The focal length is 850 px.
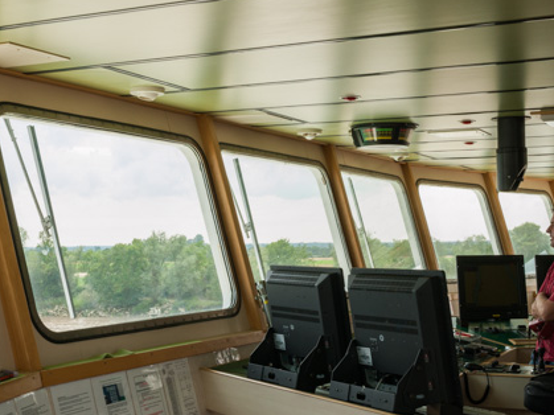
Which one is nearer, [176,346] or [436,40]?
[436,40]

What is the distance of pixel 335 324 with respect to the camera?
353 centimetres

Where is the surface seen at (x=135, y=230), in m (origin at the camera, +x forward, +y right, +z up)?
(4.56, -0.76, -0.13)

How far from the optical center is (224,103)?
4.71 m

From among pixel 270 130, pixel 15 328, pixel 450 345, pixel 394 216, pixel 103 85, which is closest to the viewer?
pixel 450 345

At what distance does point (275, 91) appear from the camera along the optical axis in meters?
4.37

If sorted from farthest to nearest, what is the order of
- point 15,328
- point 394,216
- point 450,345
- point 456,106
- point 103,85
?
point 394,216 > point 456,106 > point 103,85 > point 15,328 > point 450,345

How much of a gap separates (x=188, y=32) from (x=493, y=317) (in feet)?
13.5

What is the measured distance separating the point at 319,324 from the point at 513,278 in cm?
336

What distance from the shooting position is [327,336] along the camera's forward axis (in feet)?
11.6

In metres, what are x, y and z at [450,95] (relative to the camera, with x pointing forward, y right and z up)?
(4.59, 0.91, 0.58)

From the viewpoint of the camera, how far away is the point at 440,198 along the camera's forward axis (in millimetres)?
8520

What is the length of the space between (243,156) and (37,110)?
1957 millimetres

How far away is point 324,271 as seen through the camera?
3617 millimetres

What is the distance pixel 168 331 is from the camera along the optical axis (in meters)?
4.50

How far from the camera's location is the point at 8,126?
3.83 meters

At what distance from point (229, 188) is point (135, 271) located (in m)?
1.01

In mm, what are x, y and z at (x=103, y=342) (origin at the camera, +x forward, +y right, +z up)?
(4019, -825, -647)

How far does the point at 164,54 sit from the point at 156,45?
0.52 ft

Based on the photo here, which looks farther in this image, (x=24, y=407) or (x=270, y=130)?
(x=270, y=130)

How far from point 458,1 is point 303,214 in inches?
146

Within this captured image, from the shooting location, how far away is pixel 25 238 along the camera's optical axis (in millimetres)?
3830

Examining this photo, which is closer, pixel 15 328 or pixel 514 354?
pixel 15 328
